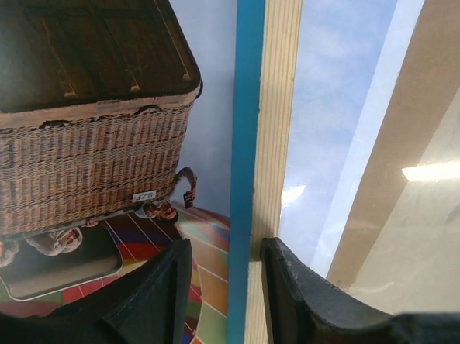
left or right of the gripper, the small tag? left
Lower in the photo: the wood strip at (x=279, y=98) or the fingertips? The fingertips.
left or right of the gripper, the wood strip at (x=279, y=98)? right
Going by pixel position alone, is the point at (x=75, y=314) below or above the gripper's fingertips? Below.
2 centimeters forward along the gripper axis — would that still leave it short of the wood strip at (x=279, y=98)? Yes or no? Yes.
